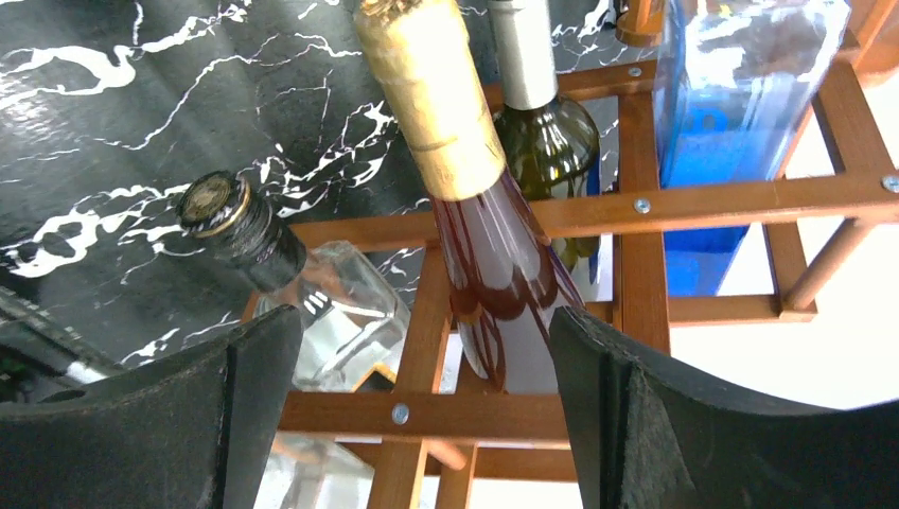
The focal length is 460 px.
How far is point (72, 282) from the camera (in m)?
0.237
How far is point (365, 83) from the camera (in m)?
0.269
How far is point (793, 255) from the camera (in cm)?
29.9
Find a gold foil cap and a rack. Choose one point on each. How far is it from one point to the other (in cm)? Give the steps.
Gold foil cap: at (413, 34), depth ≈ 11.5 cm
Rack: at (473, 416), depth ≈ 19.2 cm
Gap in the image plane ≈ 12.4 cm
Depth gap = 19.2 − 11.5 = 7.7 cm
Straight-line distance = √(gap in the image plane² + depth gap²) = √(12.4² + 7.7²) = 14.6 cm
